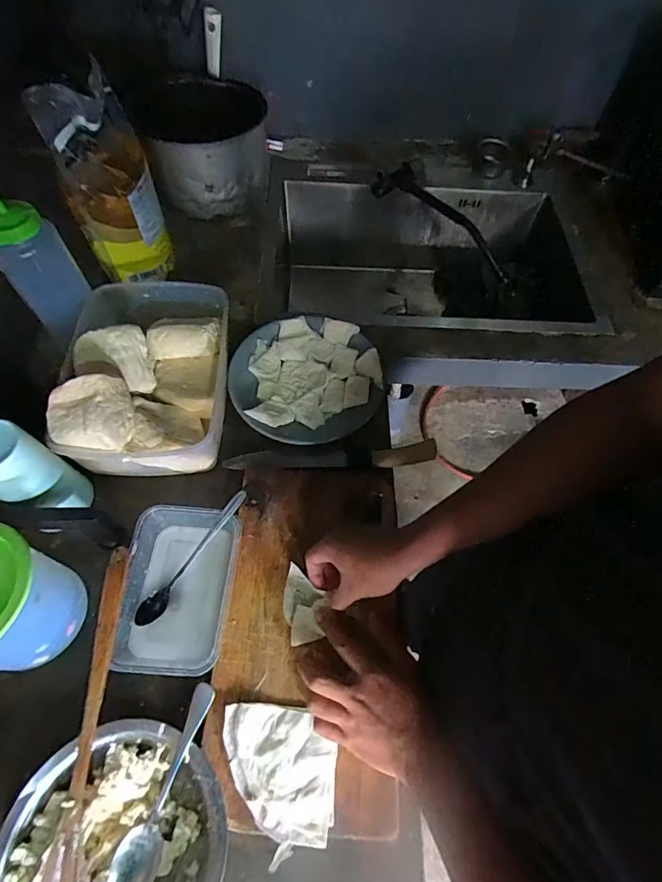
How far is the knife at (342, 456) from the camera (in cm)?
61.0
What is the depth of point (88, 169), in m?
0.583
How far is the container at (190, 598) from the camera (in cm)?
51.0
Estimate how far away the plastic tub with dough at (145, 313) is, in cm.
58.5
